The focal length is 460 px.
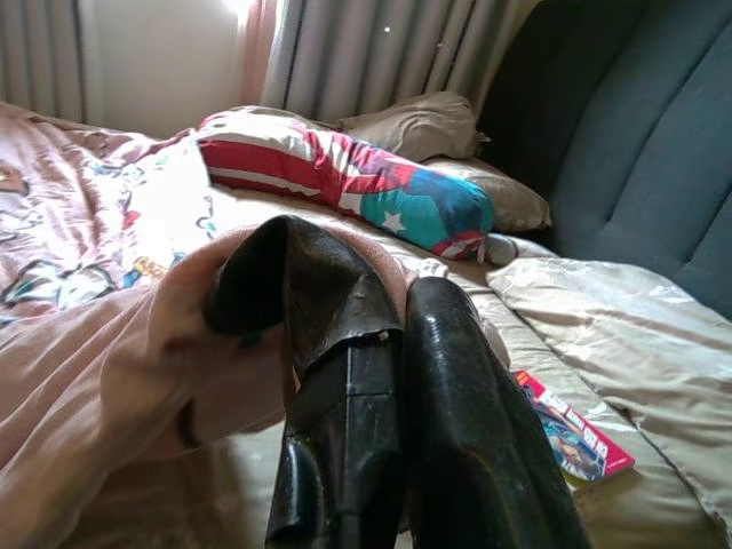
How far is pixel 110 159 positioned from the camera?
1.165 metres

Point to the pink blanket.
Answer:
(126,343)

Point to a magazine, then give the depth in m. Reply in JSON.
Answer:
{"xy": [572, 429], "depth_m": 0.696}

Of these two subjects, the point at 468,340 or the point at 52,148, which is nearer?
the point at 468,340

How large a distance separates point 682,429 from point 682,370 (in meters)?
0.107

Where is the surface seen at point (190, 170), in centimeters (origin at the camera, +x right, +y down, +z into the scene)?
(-42.7, -26.0, 115.0)

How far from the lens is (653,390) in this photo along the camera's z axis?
2.248 feet

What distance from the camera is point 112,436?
15.7 cm

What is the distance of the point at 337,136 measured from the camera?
1.291m

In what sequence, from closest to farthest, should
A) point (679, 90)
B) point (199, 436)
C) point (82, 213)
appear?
point (199, 436), point (82, 213), point (679, 90)

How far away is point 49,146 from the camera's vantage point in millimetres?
1153

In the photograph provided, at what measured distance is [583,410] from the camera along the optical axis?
74.6 cm

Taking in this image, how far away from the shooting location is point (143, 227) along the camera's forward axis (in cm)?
90.4

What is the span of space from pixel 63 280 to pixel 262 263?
67.2cm

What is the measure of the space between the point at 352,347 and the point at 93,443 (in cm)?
14.2

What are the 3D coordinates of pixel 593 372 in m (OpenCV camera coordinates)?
(0.402, 0.169, 0.774)

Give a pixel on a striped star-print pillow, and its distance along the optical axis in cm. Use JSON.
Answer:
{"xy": [343, 177], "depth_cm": 123.4}

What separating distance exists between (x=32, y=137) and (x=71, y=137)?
0.295 feet

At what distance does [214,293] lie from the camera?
0.335 ft

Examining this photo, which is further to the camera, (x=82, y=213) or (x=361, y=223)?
(x=361, y=223)
